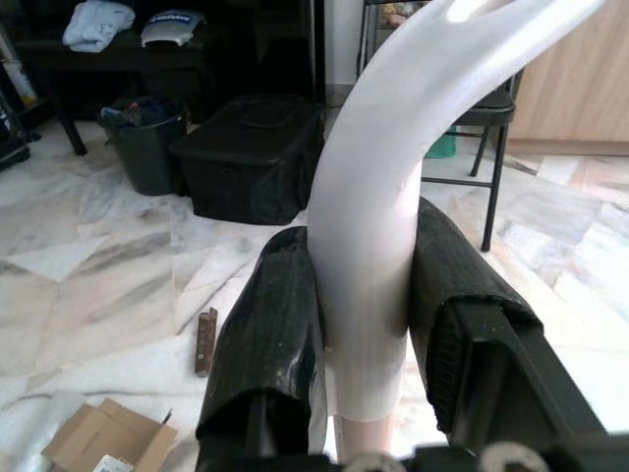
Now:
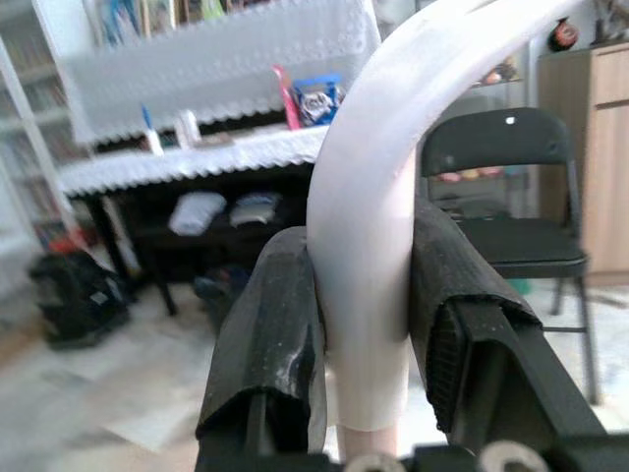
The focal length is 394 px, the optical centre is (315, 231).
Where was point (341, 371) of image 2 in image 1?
moved
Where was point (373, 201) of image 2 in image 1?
moved
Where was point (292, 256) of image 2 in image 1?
on the gripper
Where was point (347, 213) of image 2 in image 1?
moved
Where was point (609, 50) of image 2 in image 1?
out of view
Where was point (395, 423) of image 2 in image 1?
on the gripper
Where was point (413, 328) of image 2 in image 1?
on the gripper
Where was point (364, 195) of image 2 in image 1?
moved
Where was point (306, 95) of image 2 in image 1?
out of view
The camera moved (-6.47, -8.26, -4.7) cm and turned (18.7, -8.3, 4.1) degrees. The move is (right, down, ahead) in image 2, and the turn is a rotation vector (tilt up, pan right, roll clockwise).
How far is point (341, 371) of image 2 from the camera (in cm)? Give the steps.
In image 1: it moved, so can't triangulate
Estimated depth ≈ 8.6 cm
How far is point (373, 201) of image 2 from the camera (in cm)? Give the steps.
In image 1: it moved, so can't triangulate
Estimated depth ≈ 6.7 cm
